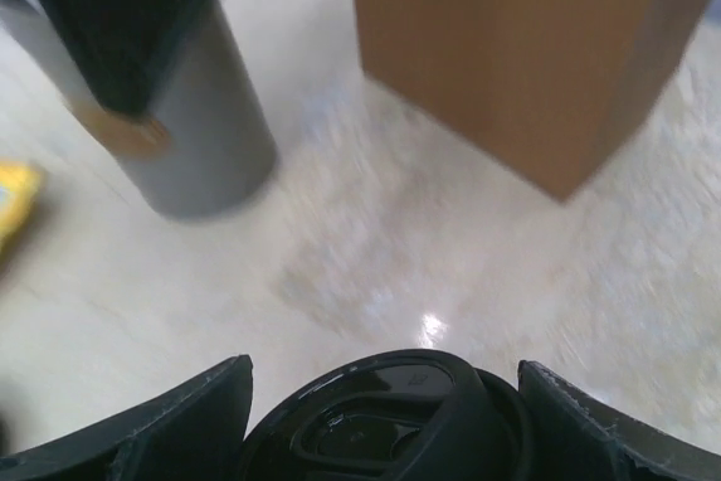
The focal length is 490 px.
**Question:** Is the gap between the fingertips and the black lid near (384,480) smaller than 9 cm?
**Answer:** Yes.

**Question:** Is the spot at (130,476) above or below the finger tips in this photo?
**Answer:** Below.

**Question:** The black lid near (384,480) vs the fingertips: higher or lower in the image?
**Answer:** Lower.

